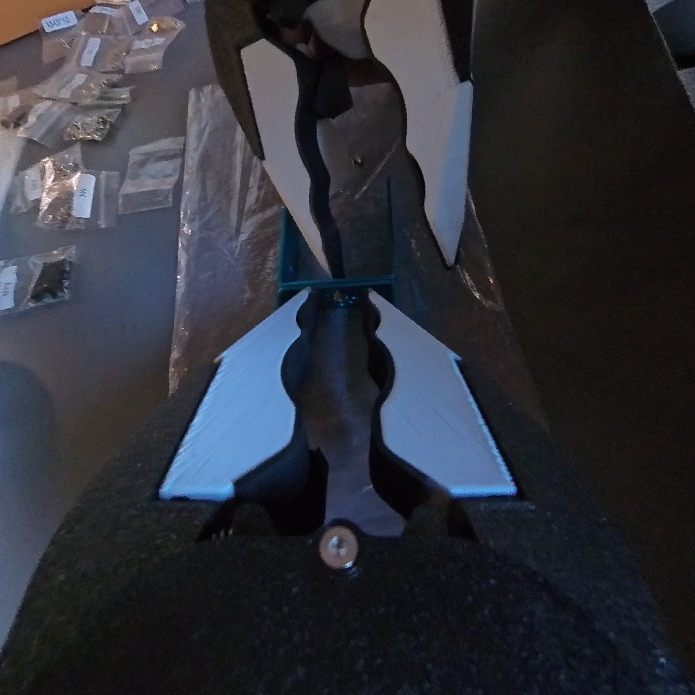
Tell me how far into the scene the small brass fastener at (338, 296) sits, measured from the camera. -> Around 16.5 centimeters
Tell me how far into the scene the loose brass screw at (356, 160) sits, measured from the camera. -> Around 20.4 centimeters
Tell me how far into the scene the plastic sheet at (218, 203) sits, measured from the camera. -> Around 21.1 centimeters
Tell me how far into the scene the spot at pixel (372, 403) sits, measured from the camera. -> Around 16.4 centimeters
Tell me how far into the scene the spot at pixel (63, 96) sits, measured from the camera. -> Around 26.2 centimeters
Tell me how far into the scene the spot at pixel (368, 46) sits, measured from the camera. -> Around 11.0 centimeters
